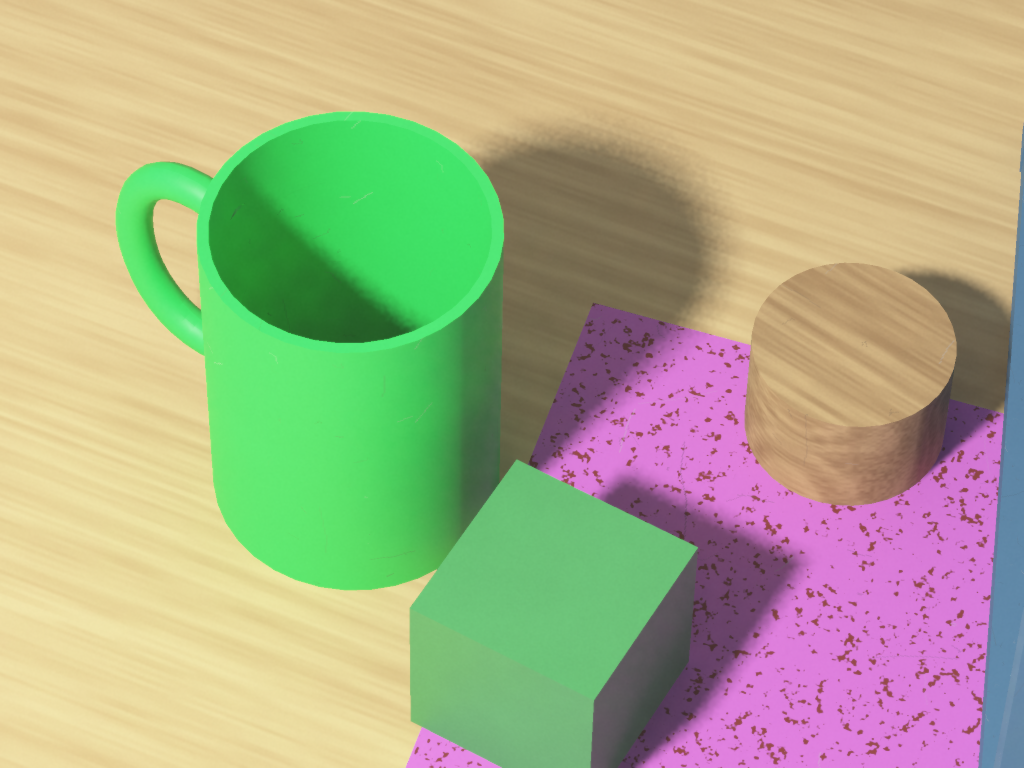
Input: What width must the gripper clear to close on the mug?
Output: ~0.08 m
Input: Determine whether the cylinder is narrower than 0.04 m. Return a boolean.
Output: false
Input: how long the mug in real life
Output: ~0.13 m
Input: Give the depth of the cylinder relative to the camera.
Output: ~1.20 m
